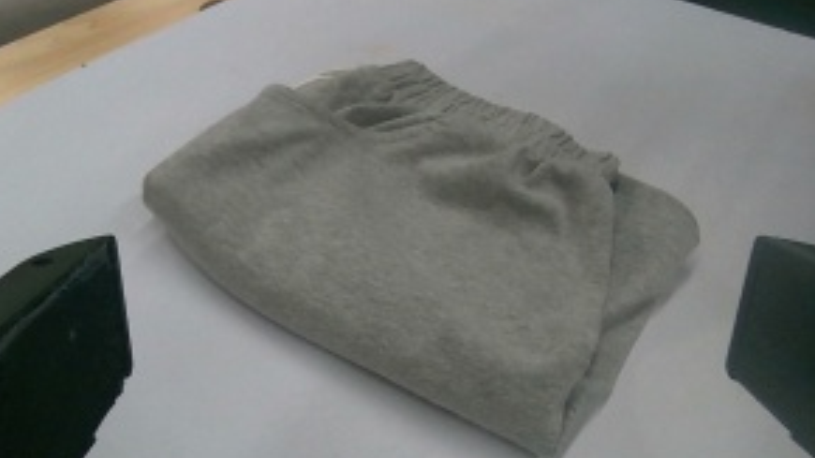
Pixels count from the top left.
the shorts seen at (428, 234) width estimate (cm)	22.5
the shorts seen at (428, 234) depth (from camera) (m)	0.295
